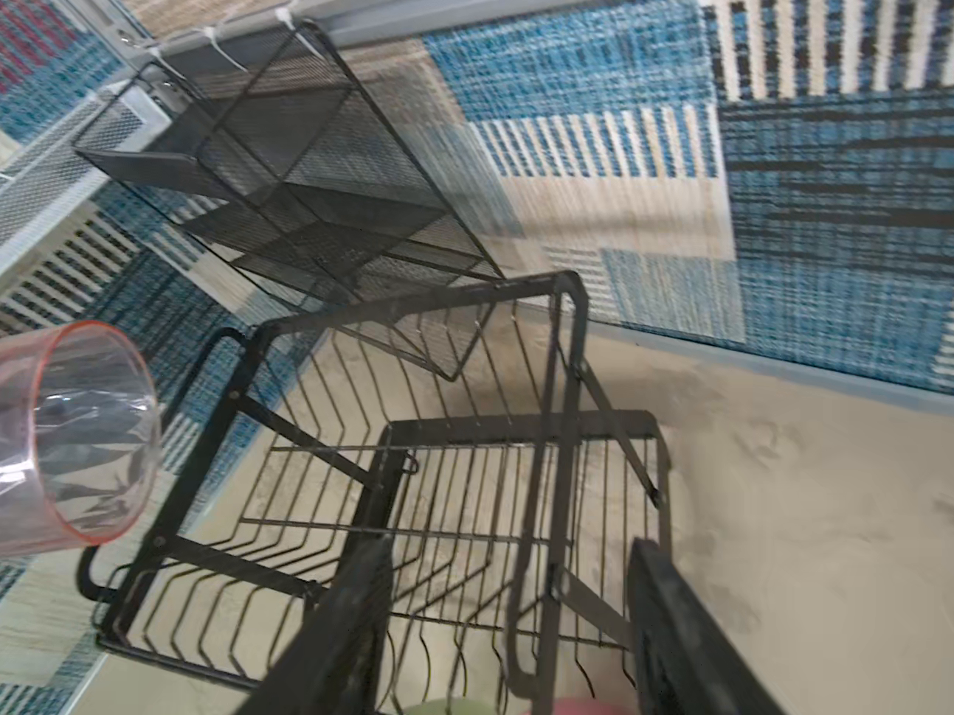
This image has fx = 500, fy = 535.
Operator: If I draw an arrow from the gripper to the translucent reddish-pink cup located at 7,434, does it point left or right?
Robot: Left
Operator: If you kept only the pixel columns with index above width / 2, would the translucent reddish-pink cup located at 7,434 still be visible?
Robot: No
